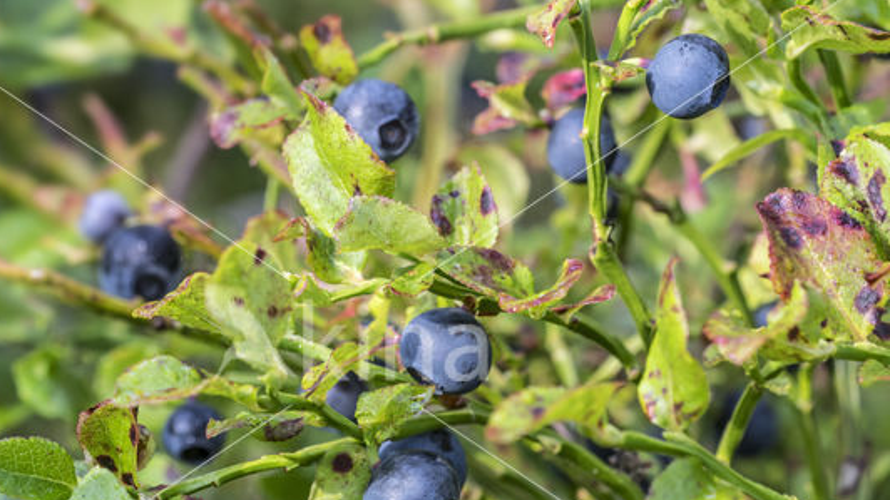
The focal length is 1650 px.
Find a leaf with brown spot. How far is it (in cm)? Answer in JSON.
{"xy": [671, 365], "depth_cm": 12.8}
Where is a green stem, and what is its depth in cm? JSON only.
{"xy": [743, 482], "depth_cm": 12.9}
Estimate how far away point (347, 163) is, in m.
0.13
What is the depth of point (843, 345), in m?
0.13
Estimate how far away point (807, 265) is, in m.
0.13
